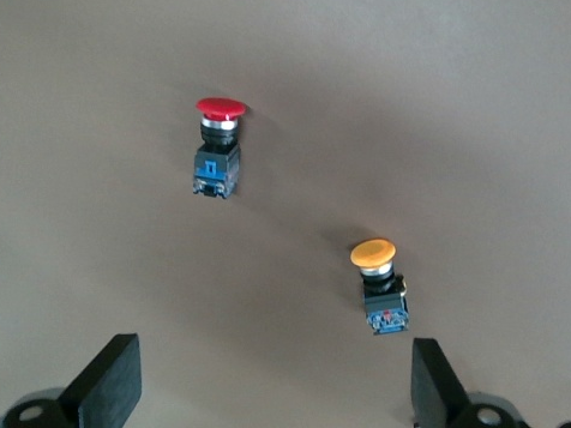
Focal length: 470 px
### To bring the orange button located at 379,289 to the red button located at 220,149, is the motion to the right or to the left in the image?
left

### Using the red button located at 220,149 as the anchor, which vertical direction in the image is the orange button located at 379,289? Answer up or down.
down

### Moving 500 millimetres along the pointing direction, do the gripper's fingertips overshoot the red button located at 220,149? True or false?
true

